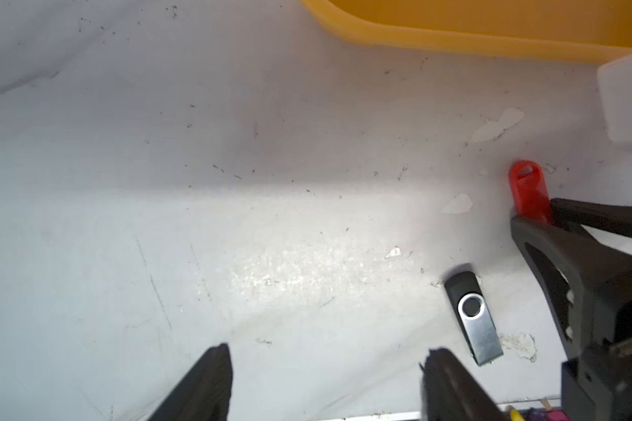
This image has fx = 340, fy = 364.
Q: How far in front of the end effector tip, along its axis, is the red usb flash drive at <527, 185>?
A: About 4.2 inches.
Q: Please say if the red usb flash drive at <527, 185> is on the left or right of the tool.
A: Looks like right.
